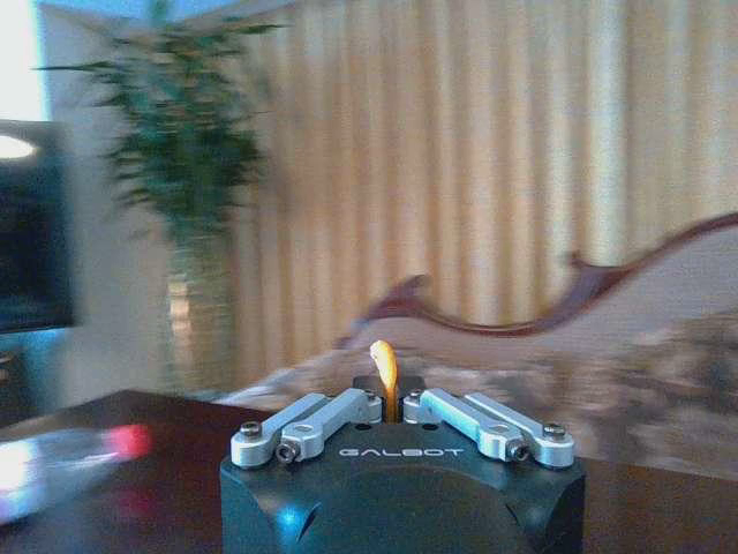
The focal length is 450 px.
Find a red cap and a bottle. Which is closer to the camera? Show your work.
Red cap: pixel (129, 441), depth ~ 45.6 cm
Bottle: pixel (52, 466), depth ~ 38.5 cm
Depths: 38.5 < 45.6
Closer: bottle
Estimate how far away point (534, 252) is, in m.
2.04
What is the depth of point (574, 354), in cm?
143.4
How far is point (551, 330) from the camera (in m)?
1.52
